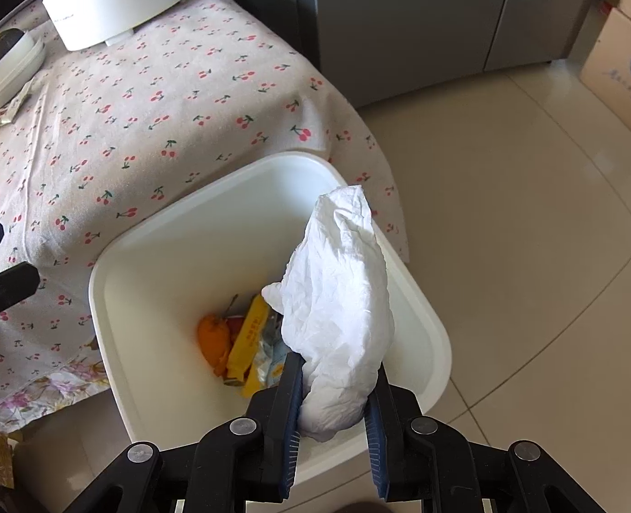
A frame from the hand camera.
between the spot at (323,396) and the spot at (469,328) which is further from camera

The spot at (469,328).

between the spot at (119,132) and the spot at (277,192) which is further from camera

The spot at (277,192).

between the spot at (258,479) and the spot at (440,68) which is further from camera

The spot at (440,68).

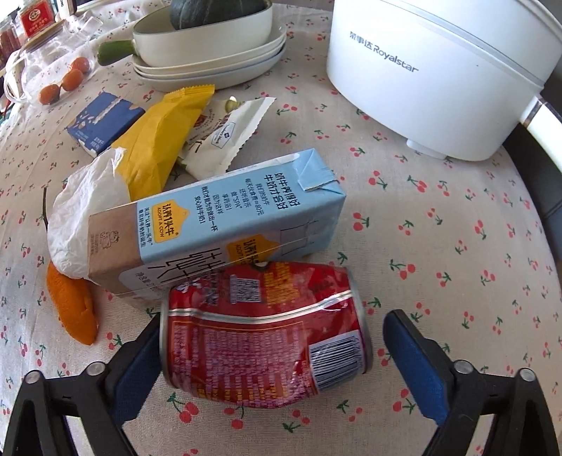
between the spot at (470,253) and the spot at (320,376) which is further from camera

The spot at (470,253).

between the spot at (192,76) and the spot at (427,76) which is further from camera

The spot at (192,76).

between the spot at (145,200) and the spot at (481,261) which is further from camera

The spot at (481,261).

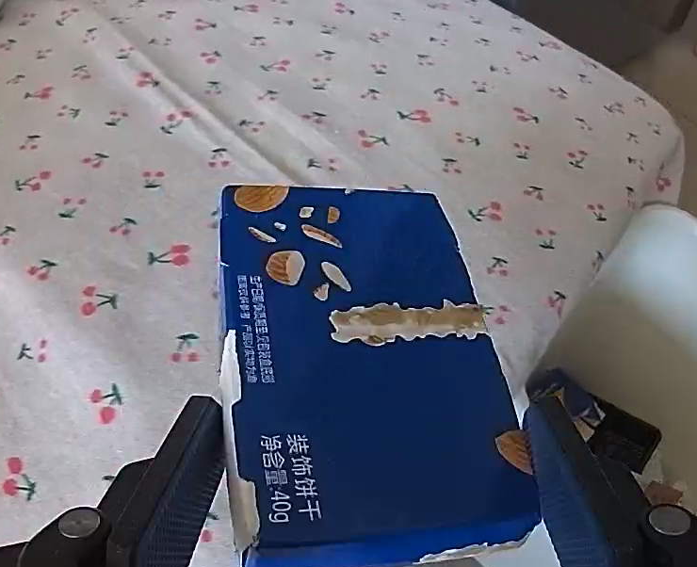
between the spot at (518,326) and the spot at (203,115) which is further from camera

The spot at (203,115).

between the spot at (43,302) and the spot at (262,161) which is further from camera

The spot at (262,161).

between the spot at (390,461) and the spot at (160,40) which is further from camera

The spot at (160,40).

